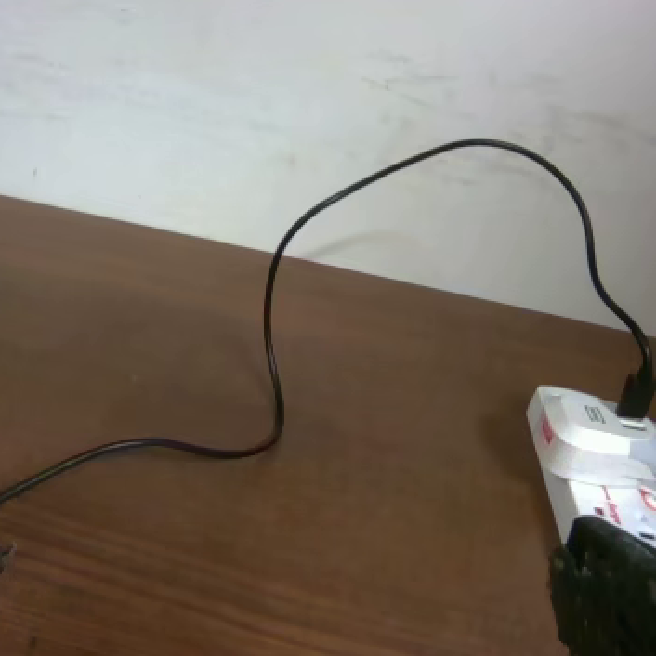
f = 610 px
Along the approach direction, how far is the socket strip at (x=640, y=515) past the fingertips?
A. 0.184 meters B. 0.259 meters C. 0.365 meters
A
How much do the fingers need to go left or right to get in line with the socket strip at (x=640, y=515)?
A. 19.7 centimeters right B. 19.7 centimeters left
A
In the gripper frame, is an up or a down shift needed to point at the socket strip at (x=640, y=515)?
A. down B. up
A
